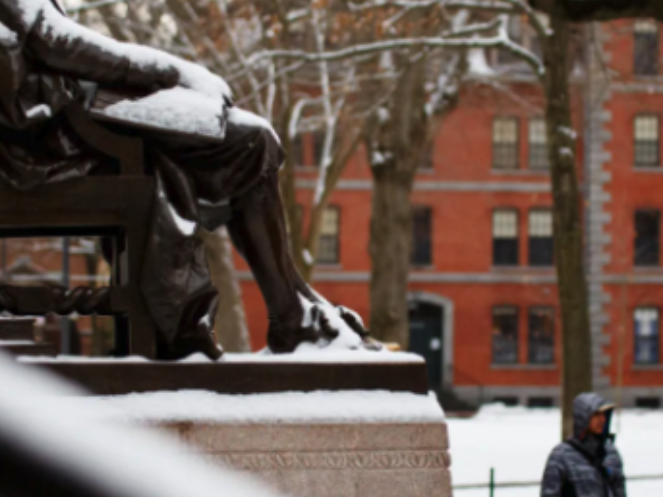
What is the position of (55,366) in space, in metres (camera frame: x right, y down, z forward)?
(-0.97, 0.41, 5.68)

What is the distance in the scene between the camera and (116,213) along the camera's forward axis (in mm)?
6231

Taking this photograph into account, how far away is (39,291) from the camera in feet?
20.3

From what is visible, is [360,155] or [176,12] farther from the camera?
[360,155]

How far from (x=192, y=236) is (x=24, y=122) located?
30.5 inches

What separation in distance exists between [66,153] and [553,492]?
4.59 m

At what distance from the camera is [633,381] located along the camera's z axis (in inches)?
2128

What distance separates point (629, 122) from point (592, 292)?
19.5 feet

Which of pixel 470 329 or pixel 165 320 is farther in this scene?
pixel 470 329

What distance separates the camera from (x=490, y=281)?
182 ft

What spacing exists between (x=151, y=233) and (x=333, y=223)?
162 ft

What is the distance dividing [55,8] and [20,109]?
1.58 feet

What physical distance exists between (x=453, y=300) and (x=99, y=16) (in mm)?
27434

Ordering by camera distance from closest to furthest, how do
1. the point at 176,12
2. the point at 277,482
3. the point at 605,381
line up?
the point at 277,482 < the point at 176,12 < the point at 605,381

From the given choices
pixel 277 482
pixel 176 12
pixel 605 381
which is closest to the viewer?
pixel 277 482

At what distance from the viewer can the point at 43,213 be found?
6.22 metres

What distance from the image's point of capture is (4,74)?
20.0ft

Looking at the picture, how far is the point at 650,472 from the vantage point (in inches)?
996

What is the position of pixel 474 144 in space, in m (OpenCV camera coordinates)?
(4.95, -3.61, 55.54)

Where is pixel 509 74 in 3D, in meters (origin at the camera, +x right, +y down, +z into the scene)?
(5.67, -5.55, 51.10)

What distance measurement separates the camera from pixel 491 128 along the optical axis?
5580cm

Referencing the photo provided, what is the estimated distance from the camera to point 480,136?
5575cm

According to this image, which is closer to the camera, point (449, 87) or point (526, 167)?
point (449, 87)
